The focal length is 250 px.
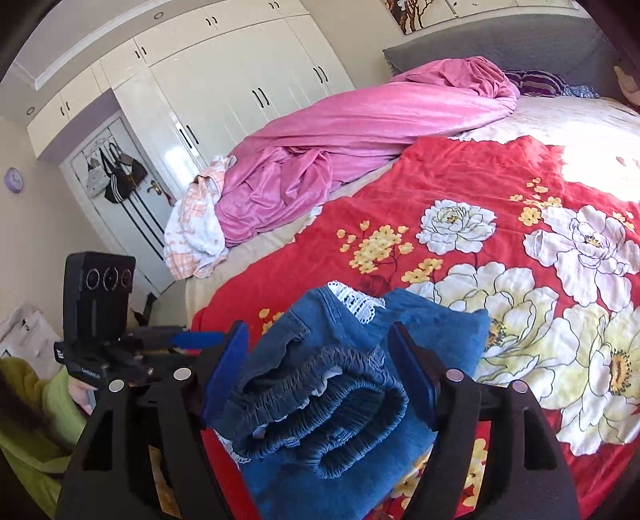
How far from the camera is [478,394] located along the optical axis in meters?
0.060

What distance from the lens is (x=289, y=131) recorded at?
0.679m

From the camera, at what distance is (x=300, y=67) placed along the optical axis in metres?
2.025

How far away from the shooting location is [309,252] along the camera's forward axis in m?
0.426

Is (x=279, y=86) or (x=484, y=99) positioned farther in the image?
(x=279, y=86)

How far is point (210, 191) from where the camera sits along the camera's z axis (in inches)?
28.50

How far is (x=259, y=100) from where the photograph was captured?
6.430 ft

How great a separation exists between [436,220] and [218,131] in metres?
2.226

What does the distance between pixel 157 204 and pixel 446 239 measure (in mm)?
2855

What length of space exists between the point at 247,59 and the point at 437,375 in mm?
2775

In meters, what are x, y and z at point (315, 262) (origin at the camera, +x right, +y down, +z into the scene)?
(-0.004, -0.001, 0.391)

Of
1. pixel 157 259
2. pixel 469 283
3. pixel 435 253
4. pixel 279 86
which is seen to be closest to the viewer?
pixel 469 283

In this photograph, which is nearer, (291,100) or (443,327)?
(443,327)

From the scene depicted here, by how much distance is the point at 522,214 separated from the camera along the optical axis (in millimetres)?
225

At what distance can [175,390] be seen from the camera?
0.064 m

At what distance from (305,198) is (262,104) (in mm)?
2014

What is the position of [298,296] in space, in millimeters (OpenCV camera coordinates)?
(-26, 46, 334)

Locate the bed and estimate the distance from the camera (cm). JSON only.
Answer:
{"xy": [500, 120], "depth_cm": 59.4}

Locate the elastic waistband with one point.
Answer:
(320, 408)
